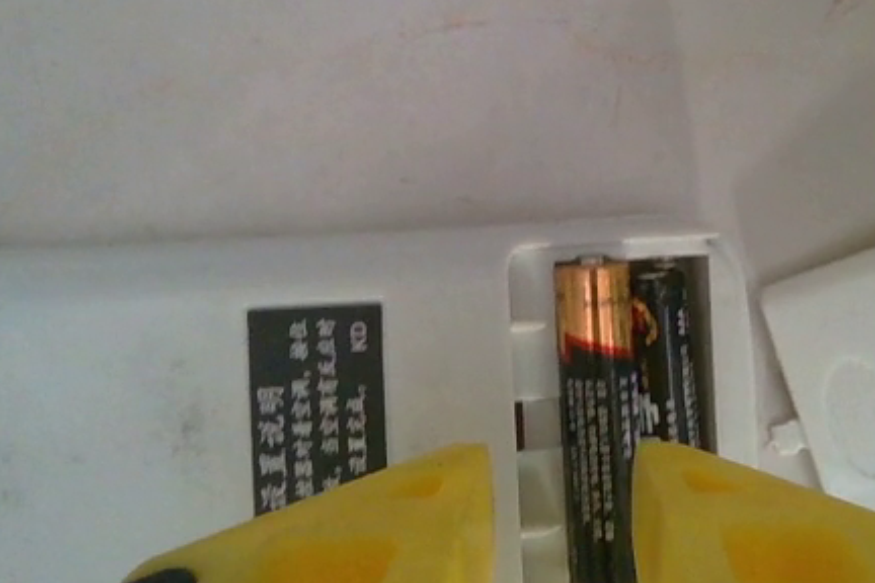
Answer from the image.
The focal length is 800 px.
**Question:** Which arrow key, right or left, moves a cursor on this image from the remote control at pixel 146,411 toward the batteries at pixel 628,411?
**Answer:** right

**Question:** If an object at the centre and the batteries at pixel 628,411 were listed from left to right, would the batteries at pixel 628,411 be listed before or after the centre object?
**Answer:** after

